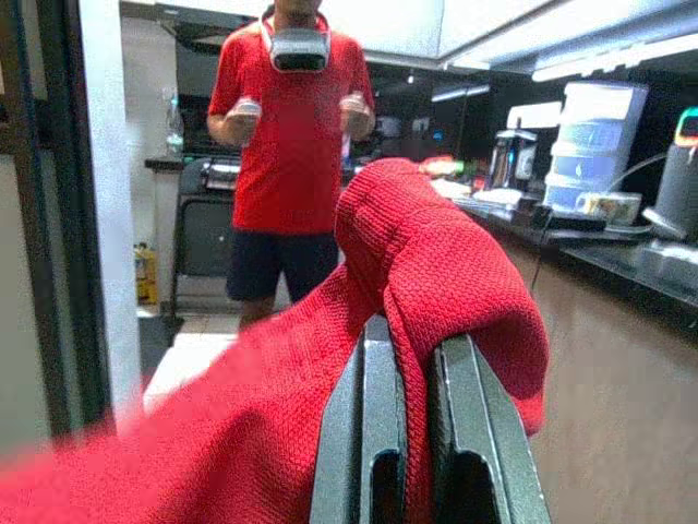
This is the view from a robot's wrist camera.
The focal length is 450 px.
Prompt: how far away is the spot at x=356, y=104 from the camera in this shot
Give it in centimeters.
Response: Somewhere near 122.7 centimeters.

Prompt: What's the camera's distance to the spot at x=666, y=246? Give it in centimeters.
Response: I'd estimate 111.8 centimeters.

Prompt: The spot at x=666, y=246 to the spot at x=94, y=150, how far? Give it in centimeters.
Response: approx 134.4 centimeters

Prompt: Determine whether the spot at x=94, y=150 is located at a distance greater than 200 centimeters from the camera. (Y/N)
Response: N

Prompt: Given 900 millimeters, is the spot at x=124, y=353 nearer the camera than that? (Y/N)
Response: N

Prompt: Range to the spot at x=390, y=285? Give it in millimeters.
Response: It's 91 millimeters away.

